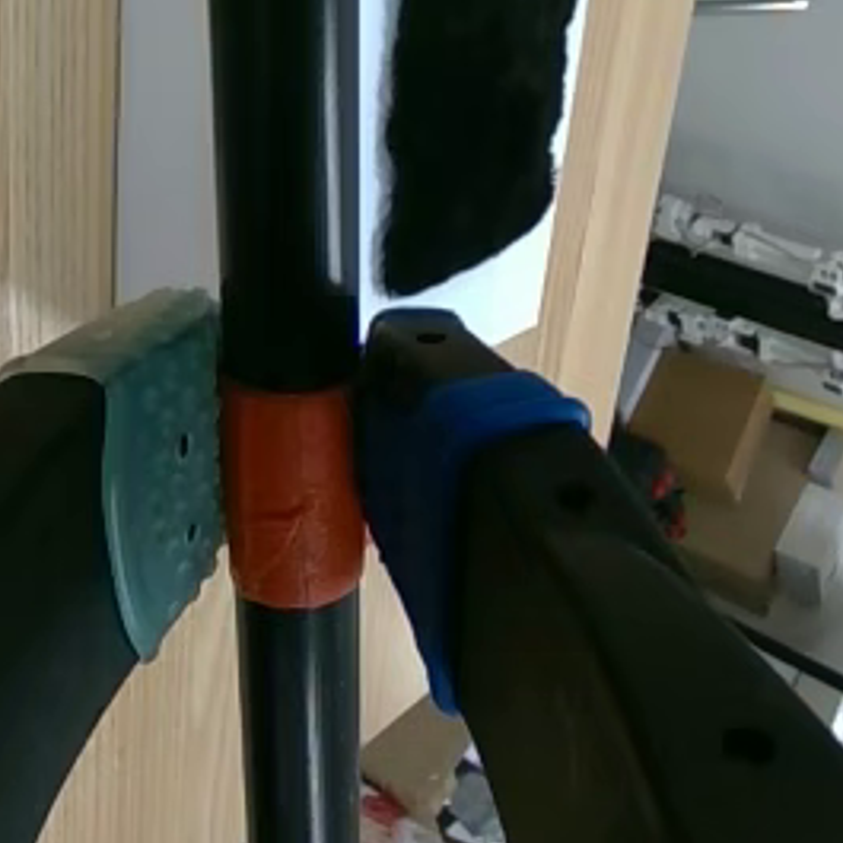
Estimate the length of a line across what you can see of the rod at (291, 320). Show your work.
Physical span ≈ 1.1 cm
Endpoints: (222, 322), (353, 320)
Apparent span = sqrt((353 - 222)^2 + (322 - 320)^2) = 131 px
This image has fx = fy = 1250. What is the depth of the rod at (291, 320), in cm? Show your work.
Distance = focal length * physical span / apparent span = 1250 * 1.1 / 131 = 10.5 cm
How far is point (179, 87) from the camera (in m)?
0.314
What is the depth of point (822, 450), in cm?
240.8
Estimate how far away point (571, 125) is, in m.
0.544
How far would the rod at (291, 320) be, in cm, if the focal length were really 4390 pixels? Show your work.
Distance = focal length * physical span / apparent span = 4390 * 1.1 / 131 = 36.9 cm
